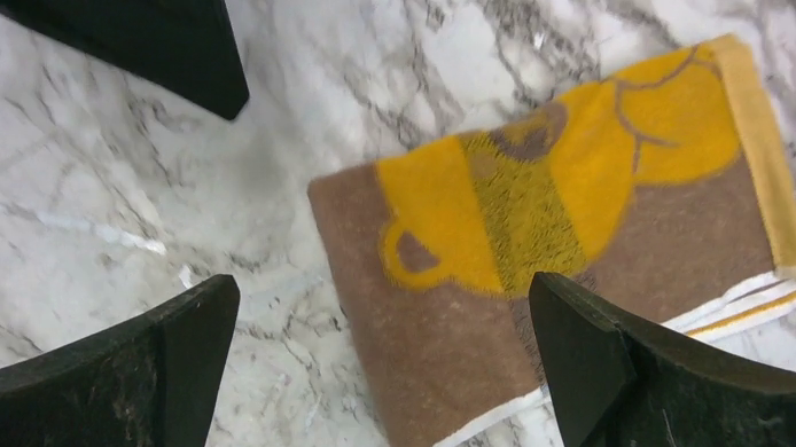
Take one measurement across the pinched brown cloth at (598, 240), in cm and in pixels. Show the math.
Actual size ≈ 23.9 cm
Edges: (351, 329), (788, 172)
Apparent size = √((788 − 351)² + (329 − 172)²) = 464 px
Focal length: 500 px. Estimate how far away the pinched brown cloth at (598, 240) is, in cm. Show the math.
Distance from the camera = focal length × actual size ÷ apparent size = 500 × 23.9 ÷ 464 = 25.8 cm
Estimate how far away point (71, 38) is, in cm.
13.5
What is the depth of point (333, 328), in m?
0.245
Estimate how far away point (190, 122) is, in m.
0.249
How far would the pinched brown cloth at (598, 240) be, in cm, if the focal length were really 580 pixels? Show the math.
Distance from the camera = focal length × actual size ÷ apparent size = 580 × 23.9 ÷ 464 = 29.9 cm
